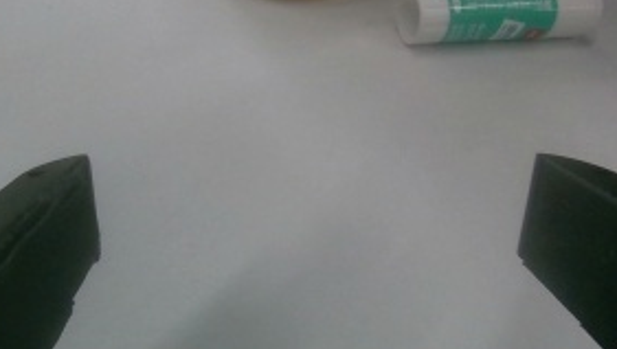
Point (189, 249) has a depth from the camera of 15.2 cm.
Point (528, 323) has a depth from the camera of 15.6 cm.
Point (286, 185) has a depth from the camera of 17.4 cm.
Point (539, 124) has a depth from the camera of 21.4 cm.
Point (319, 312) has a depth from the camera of 14.7 cm.
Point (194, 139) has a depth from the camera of 18.0 cm.
